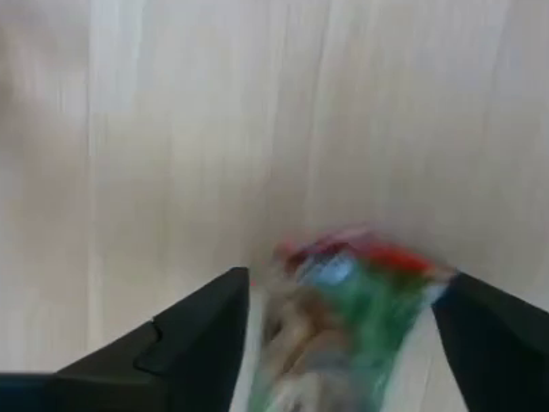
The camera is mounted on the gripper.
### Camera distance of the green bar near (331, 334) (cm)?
That's 10.0 centimetres.

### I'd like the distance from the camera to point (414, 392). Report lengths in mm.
Its depth is about 118 millimetres.

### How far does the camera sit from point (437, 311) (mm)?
The camera is 99 millimetres from point (437, 311).

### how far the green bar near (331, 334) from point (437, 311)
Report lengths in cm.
I'd say 2.5 centimetres.

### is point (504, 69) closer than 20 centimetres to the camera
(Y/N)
Y.

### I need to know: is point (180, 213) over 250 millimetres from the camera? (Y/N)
N.

